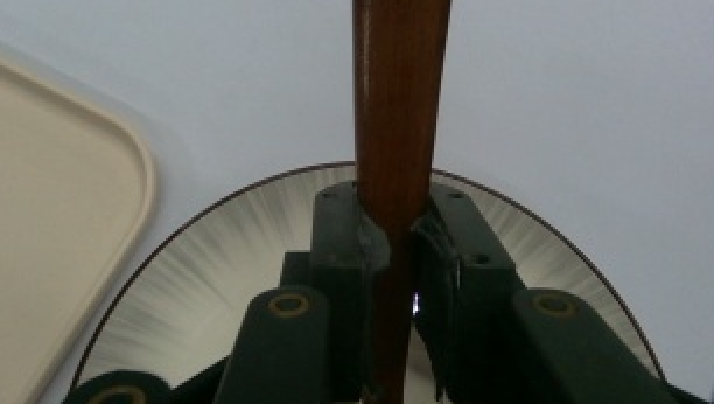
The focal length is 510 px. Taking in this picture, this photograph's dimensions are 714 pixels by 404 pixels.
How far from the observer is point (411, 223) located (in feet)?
0.306

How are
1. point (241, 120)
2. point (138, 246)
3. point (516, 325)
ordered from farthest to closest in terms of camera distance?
point (241, 120) > point (138, 246) > point (516, 325)

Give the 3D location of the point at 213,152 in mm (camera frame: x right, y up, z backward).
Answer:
(-58, 20, -204)

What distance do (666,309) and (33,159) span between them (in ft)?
0.822

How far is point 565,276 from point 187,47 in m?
0.176

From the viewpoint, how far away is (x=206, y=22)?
222mm

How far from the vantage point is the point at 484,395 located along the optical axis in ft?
0.258

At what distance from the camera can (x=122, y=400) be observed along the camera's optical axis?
5.6 cm

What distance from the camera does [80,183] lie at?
19.5cm

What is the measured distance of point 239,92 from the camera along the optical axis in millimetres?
213

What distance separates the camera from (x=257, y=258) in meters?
0.178

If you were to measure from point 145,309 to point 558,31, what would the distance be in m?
0.202

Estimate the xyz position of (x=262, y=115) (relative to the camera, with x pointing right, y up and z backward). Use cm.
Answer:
(-3.9, 3.6, -21.0)

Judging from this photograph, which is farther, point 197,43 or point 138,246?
point 197,43

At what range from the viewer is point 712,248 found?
198mm

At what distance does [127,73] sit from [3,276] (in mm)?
94

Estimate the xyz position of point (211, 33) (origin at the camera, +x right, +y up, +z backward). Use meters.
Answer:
(-0.064, 0.074, -0.221)

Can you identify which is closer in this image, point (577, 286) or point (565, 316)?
point (565, 316)

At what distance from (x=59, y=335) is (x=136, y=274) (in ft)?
0.159

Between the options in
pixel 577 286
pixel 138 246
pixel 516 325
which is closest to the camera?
pixel 516 325

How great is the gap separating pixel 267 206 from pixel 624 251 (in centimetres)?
13.7

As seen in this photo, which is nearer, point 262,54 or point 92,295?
point 92,295

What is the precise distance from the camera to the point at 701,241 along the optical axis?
0.199m
